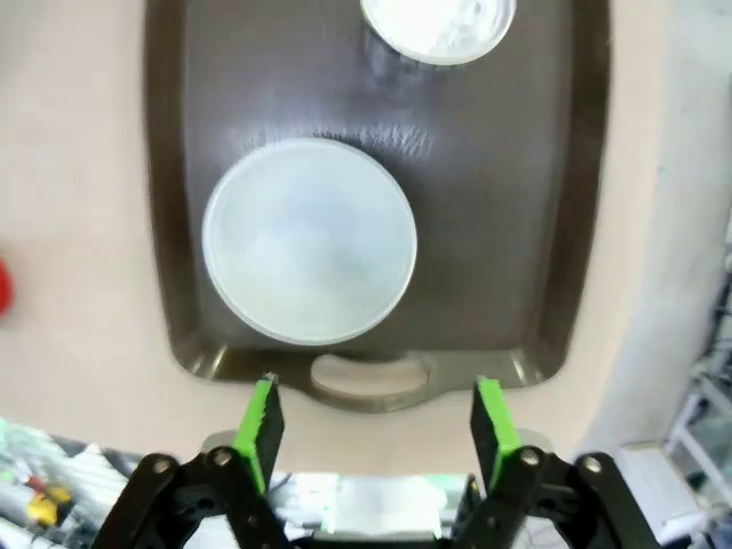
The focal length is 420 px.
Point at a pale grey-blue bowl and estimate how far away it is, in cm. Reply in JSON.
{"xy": [309, 241], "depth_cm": 26.7}
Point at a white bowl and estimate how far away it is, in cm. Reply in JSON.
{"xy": [437, 23], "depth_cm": 21.3}
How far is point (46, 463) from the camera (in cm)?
57.5
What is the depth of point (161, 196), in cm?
23.7
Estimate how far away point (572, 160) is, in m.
0.245
